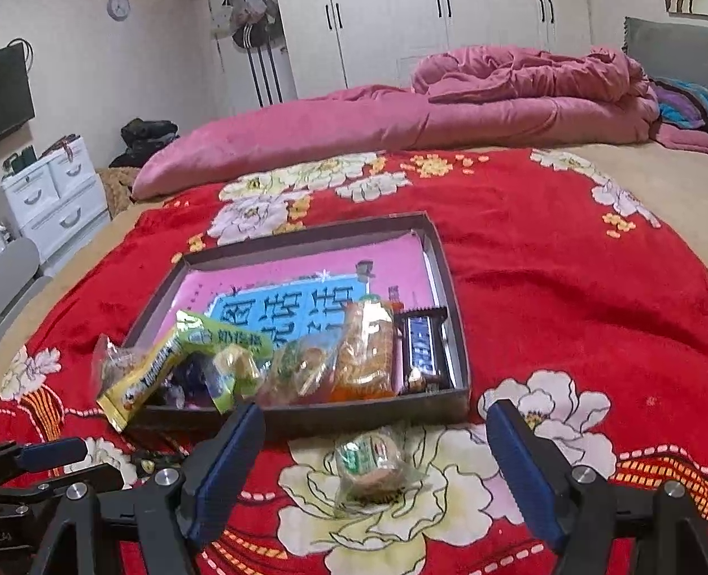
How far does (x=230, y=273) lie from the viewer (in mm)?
393

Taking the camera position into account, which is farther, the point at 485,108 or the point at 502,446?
the point at 485,108

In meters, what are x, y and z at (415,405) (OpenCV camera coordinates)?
(0.036, 0.069, 0.192)

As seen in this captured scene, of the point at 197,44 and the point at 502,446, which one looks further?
the point at 197,44

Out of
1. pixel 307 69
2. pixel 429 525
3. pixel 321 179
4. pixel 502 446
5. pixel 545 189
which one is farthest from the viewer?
pixel 307 69

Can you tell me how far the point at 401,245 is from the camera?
0.360 m

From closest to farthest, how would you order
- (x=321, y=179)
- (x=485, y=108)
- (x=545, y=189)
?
1. (x=545, y=189)
2. (x=321, y=179)
3. (x=485, y=108)

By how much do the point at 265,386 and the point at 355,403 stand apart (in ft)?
0.220

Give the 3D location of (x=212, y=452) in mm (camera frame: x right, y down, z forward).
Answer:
(-40, 45, 82)

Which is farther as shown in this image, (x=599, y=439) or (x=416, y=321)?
(x=416, y=321)

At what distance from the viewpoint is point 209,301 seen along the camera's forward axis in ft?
1.181

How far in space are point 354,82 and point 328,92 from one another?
21.0 cm

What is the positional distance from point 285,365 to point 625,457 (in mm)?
224

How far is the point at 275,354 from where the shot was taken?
0.240 metres

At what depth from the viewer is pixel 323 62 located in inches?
88.54

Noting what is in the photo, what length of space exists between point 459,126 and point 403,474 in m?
0.678

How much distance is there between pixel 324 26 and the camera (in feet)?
6.751

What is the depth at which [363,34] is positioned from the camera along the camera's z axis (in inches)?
81.71

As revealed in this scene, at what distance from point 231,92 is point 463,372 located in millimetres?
3643

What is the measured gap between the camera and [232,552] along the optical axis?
0.150m

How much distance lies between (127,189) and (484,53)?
5.578 feet

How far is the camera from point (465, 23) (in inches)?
75.12

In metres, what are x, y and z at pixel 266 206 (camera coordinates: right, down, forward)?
(-0.131, -0.122, 0.500)
